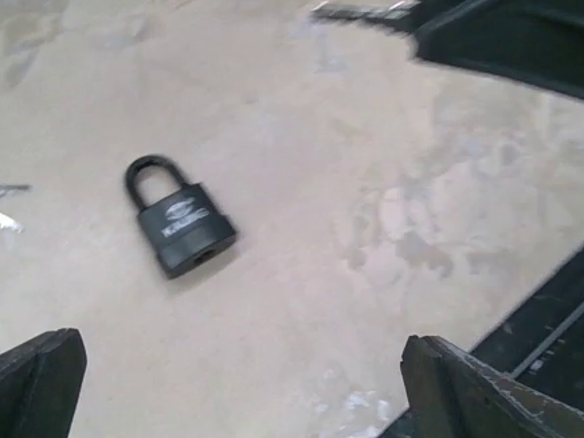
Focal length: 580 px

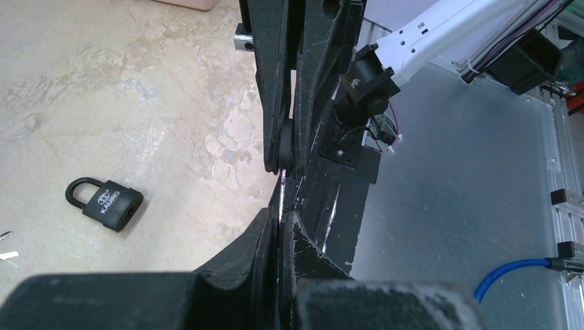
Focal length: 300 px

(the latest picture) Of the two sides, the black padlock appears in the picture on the left.
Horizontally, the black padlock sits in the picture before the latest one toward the left.
